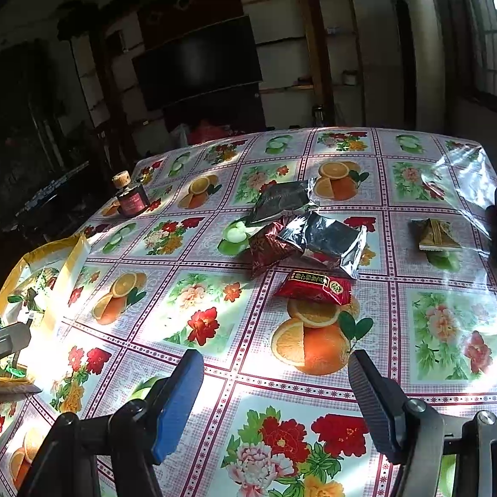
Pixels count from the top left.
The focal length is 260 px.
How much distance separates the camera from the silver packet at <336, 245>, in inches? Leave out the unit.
9.9
